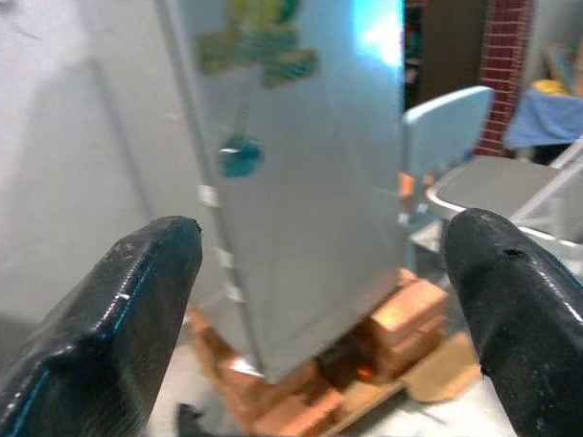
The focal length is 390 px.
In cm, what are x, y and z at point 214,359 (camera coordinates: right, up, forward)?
(-19.8, -36.2, 100.3)

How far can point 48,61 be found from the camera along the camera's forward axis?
809 mm

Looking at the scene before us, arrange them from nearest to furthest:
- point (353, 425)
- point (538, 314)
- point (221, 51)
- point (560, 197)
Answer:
1. point (538, 314)
2. point (221, 51)
3. point (560, 197)
4. point (353, 425)

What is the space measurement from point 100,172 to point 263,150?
20.45 inches

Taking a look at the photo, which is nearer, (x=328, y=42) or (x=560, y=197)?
(x=328, y=42)

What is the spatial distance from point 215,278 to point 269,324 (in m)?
0.139

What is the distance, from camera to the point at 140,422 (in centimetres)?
7.2

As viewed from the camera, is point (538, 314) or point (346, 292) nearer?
point (538, 314)

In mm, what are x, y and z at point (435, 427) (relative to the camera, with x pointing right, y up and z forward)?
(324, -470, 870)

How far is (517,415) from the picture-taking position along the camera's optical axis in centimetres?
7.3

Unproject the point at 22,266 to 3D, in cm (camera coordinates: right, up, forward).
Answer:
(-61.0, -11.0, 89.2)

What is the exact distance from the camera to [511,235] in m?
0.081

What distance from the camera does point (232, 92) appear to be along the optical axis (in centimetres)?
53.5

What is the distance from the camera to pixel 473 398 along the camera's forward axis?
918 millimetres

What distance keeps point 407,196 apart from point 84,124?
83.0 centimetres

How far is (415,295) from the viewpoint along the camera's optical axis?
0.972 meters

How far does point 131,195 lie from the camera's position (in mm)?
973

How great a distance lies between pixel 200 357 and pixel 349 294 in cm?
48.5

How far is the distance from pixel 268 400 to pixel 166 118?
25.19 inches

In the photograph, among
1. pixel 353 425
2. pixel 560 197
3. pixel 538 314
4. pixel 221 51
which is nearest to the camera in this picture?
pixel 538 314

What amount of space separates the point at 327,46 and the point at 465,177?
62.1 cm

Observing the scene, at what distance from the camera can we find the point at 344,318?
86.5 centimetres

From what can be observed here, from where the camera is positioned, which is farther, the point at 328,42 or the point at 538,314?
the point at 328,42
